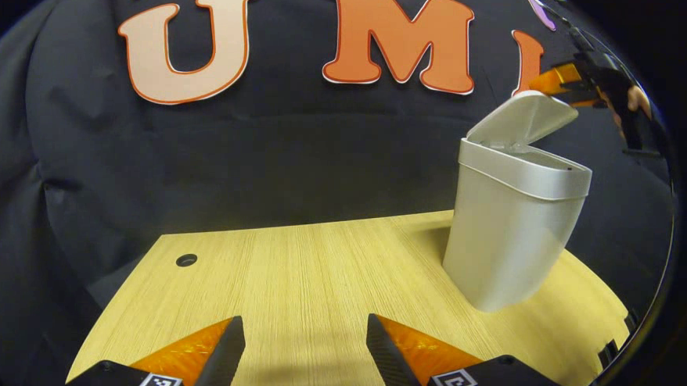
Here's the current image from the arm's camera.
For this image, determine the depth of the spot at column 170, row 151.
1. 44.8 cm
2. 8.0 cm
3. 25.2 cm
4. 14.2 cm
1. 44.8 cm
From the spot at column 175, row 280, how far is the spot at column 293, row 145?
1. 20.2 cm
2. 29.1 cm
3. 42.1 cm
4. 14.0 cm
3. 42.1 cm
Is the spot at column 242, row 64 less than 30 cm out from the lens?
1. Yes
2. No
2. No
